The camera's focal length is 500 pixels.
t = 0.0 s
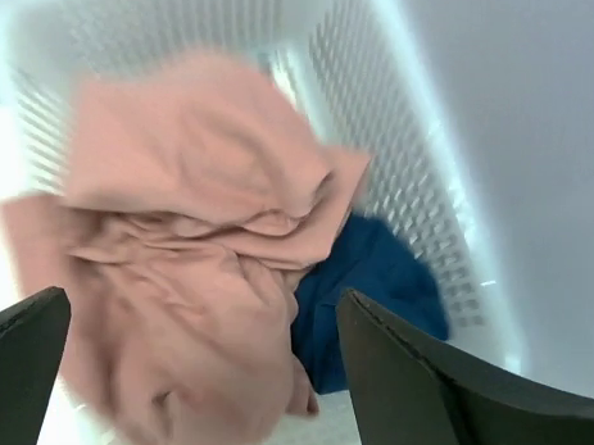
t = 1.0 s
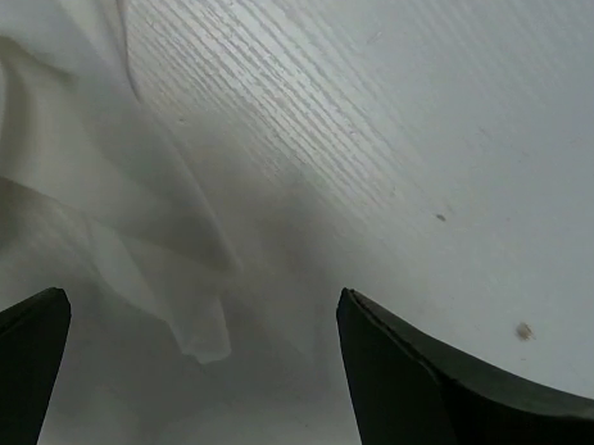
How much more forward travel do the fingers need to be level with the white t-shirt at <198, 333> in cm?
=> 0.9
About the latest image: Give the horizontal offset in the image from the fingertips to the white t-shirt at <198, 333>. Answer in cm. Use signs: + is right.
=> -0.3
